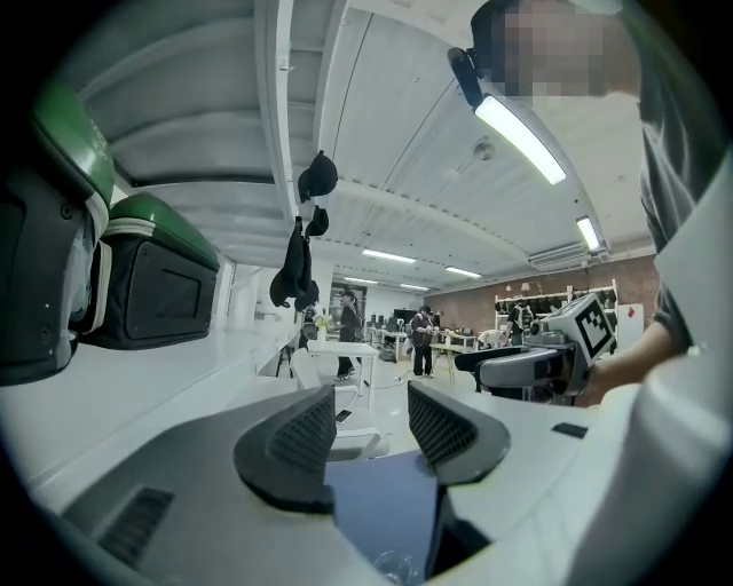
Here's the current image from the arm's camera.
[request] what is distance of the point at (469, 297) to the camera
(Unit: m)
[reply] about 4.65 m
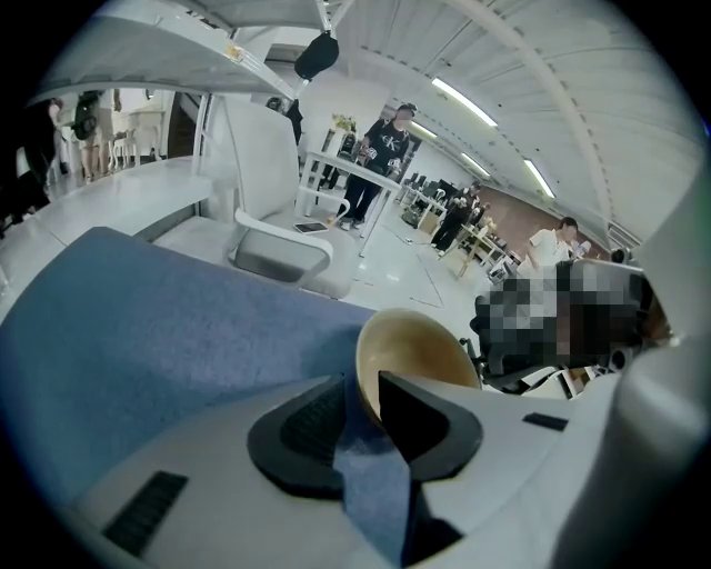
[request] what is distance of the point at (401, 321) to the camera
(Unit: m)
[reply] about 0.15 m
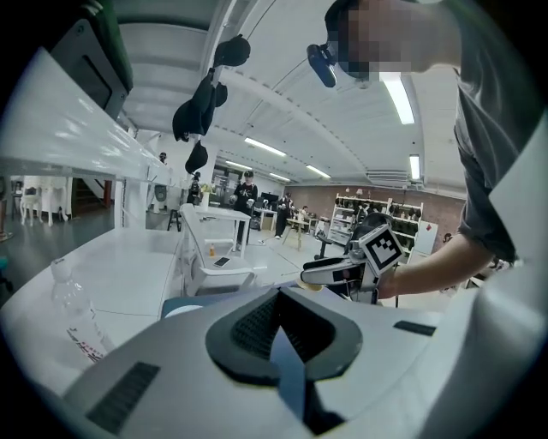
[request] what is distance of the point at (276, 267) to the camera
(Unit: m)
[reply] about 2.10 m
